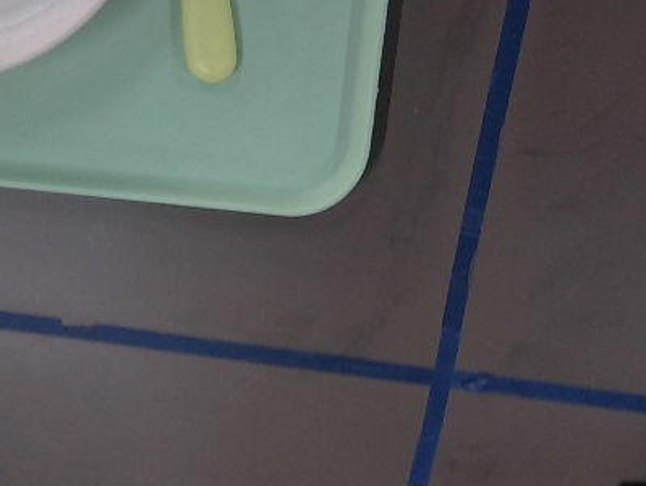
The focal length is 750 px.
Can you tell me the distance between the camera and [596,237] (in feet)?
1.182

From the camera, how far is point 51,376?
0.377 metres

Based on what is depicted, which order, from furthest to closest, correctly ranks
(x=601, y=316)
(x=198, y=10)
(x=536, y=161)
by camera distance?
(x=601, y=316), (x=536, y=161), (x=198, y=10)

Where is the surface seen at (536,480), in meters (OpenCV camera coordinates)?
(0.113, 0.125, 0.398)

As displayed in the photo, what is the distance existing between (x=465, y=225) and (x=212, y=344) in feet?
0.447

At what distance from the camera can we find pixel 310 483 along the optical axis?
1.299 ft

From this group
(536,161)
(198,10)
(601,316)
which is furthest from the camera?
(601,316)

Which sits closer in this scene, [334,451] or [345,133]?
[345,133]

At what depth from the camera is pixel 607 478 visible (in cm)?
39.8

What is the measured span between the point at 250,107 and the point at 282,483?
19.6 centimetres

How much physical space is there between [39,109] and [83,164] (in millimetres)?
31

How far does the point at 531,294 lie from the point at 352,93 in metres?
0.132

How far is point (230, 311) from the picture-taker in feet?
1.210

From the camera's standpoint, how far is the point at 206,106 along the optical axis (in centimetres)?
33.9

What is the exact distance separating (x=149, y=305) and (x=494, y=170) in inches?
6.98

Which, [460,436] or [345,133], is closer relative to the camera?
[345,133]

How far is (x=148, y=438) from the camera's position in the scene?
0.388 meters

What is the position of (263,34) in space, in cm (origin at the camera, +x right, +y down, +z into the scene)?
(-2.6, -9.2, 33.0)

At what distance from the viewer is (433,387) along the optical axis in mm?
382

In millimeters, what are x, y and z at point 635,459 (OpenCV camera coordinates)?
(164, 113, 395)

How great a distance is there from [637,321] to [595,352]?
0.084 ft

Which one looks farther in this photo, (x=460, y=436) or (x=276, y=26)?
(x=460, y=436)

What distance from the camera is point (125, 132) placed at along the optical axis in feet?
1.122
